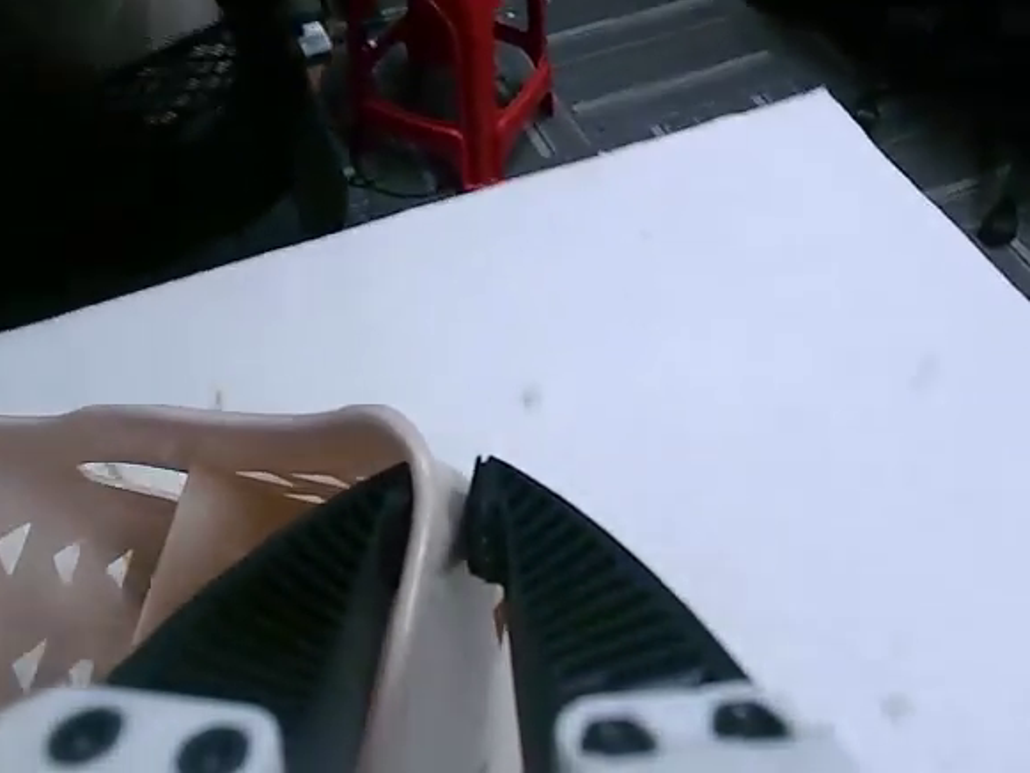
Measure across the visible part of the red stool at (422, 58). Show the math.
True size ≈ 36.0 cm
Endpoints: (350, 63), (545, 52)
Size in the image = √((545 − 350)² + (63 − 52)²) = 195 px
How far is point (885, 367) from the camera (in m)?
0.44
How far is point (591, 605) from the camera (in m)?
0.10
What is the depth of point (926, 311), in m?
0.46
